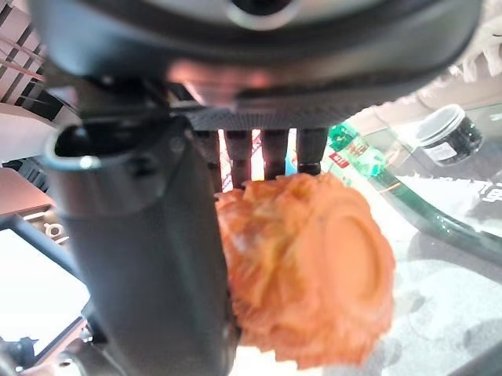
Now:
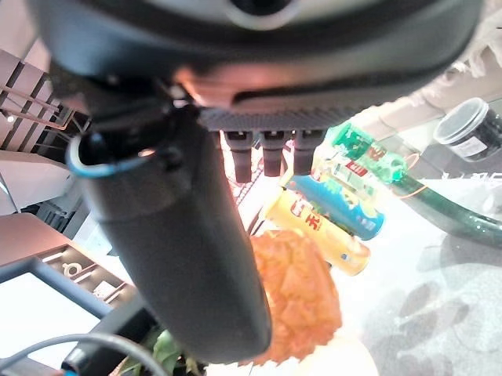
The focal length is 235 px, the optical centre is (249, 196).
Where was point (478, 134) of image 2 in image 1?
[450, 140]
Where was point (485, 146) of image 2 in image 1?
[455, 152]
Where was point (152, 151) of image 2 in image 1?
moved
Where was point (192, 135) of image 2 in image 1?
on the gripper
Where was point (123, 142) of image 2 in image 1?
on the gripper
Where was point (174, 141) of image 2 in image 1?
on the gripper
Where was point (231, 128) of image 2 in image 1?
on the gripper
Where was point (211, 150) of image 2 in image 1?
on the gripper
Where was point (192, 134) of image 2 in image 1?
on the gripper
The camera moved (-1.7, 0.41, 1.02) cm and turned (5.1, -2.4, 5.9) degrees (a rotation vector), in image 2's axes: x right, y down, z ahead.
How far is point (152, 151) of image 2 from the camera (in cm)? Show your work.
Match in image 1: it moved, so can't triangulate
Estimated depth ≈ 5.7 cm
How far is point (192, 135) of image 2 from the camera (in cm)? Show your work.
Match in image 1: it moves with the camera, so can't triangulate
Estimated depth ≈ 6.1 cm
